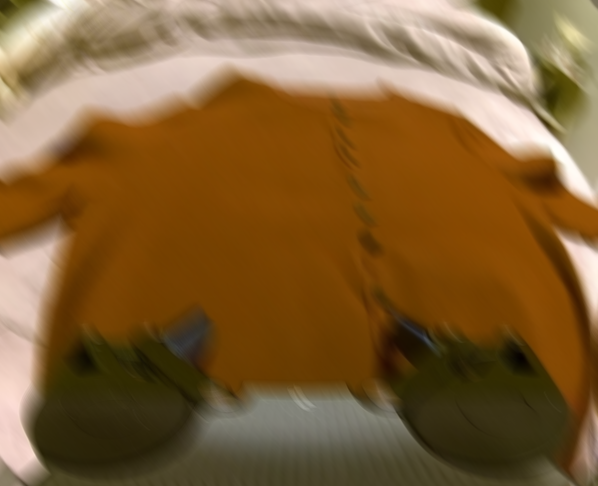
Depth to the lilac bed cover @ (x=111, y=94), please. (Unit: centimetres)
Looks like 33.5 centimeters.
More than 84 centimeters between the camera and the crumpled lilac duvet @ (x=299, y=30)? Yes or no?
no
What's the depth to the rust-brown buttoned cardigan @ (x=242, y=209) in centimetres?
About 20.3 centimeters from the camera.
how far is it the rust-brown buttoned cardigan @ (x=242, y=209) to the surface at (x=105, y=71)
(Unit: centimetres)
Around 55.2 centimeters, point to point.
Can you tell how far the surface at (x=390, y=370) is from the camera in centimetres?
It's roughly 14.6 centimeters from the lens.
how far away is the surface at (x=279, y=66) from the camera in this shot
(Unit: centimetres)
Maybe 39.1 centimeters.
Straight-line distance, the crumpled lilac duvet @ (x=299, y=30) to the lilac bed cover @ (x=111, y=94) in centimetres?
Around 39.6 centimeters, point to point.
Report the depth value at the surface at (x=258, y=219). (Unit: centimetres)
The surface at (x=258, y=219) sits about 20.0 centimeters away.
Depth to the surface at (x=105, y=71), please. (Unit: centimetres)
Estimated at 40.2 centimeters.
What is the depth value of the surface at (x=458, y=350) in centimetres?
Its depth is about 7.9 centimeters.
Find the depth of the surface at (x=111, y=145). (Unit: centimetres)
That's 22.8 centimeters.
